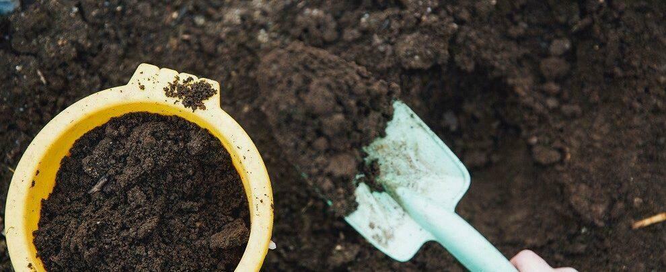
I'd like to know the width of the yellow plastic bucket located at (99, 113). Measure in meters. roughly 0.142m
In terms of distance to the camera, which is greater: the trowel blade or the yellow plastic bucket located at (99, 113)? the trowel blade
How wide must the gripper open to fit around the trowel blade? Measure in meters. roughly 0.071m
